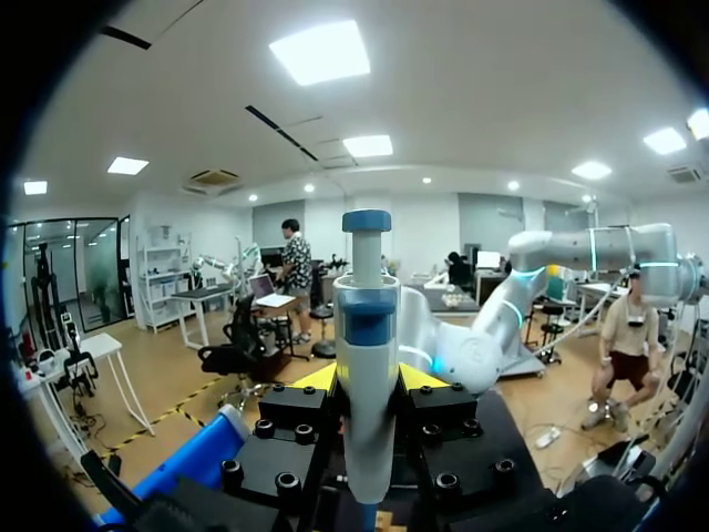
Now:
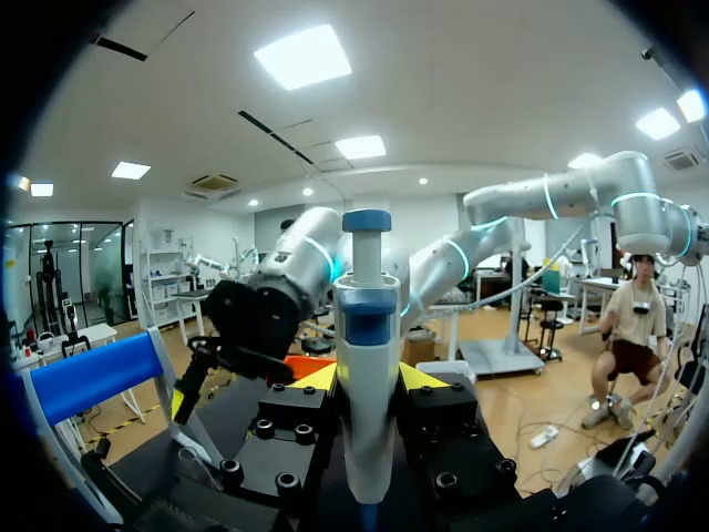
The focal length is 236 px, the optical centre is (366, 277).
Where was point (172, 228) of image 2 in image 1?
[169, 224]
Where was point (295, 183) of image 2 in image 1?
[297, 179]
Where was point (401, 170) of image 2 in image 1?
[406, 169]
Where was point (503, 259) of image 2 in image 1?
[502, 259]
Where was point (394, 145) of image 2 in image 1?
[402, 145]
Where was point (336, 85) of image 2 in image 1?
[351, 84]
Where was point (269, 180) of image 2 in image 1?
[271, 175]
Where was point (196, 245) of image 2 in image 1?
[194, 241]
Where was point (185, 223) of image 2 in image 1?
[183, 219]
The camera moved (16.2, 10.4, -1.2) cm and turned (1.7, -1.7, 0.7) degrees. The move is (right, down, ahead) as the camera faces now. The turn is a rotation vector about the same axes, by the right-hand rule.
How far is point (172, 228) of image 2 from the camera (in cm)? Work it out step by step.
In image 1: (169, 224)
Lens distortion: too large to triangulate
Depth ≈ 340.6 cm
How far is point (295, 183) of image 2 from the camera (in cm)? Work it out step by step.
In image 1: (297, 179)
Lens distortion: too large to triangulate
Depth ≈ 394.9 cm
